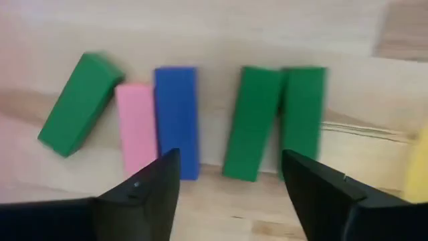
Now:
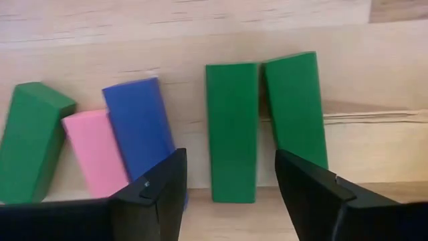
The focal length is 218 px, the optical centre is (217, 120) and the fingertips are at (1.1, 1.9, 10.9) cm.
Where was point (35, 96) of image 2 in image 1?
[98, 64]
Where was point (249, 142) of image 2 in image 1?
[261, 132]
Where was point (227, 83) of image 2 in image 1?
[256, 82]
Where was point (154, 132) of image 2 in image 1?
[187, 111]
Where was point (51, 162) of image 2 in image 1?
[93, 120]
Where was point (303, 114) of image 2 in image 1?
[307, 117]
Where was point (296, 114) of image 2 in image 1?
[302, 117]
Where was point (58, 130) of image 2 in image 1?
[108, 95]
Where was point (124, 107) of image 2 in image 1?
[169, 87]
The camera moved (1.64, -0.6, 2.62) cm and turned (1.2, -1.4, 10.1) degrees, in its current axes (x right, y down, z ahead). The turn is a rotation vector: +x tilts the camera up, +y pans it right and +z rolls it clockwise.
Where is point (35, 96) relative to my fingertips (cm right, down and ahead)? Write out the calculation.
Same point in image 1: (98, 64)
Lens distortion: small
With the camera's turn undone = (98, 64) rotated by (-1.2, 1.4, -10.1) degrees = (98, 90)
Parallax in x = 98 - 35 = 63 px
Pixels from centre = 98 - 217 = -119 px
Depth = (focal length * move right - pixels from centre * move ahead) / parallax = (218 * 1.64 - (-119) * 2.62) / 63 = (357.52 - (-311.78)) / 63 = 669.3 / 63 = 10.6 cm
Right of the camera: about -9.0 cm
Down from the camera: about -1.2 cm
Offset = (right, down, depth) - fingertips = (-9.0, -1.2, 10.6) - (1.1, 1.9, 10.9) = (-10.1, -3.1, -0.3) cm
Between the fingers? no
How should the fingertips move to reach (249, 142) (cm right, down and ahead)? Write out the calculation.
Same point in image 1: (261, 132)
Lens distortion: small
With the camera's turn undone = (261, 132) rotated by (-1.2, 1.4, -10.1) degrees = (268, 128)
Parallax in x = 268 - 249 = 19 px
Pixels from centre = 268 - 217 = 51 px
Depth = (focal length * move right - pixels from centre * move ahead) / parallax = (218 * 1.64 - 51 * 2.62) / 19 = (357.52 - 133.62) / 19 = 223.9 / 19 = 11.8 cm
Right of the camera = (x - centre x) * depth / focal length = (249 - 217) * 11.8 / 218 = 1.7 cm
Down from the camera = (y - centre y) * depth / focal length = (142 - 120) * 11.8 / 218 = 1.2 cm
Offset = (right, down, depth) - fingertips = (1.7, 1.2, 11.8) - (1.1, 1.9, 10.9) = (0.6, -0.7, 0.9) cm
Between the fingers? maybe
